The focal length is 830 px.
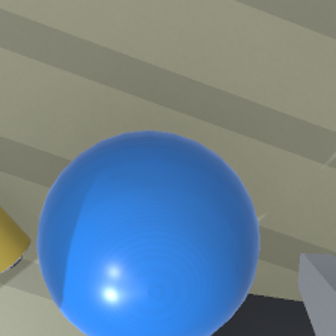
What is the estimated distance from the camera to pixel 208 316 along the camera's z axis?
0.450 ft

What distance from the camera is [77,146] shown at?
6.46 inches

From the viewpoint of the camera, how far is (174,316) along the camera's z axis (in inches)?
5.26

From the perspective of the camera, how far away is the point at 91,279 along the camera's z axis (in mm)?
133

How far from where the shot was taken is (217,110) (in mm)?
164

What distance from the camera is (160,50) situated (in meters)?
0.159

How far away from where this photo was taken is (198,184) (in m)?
0.135
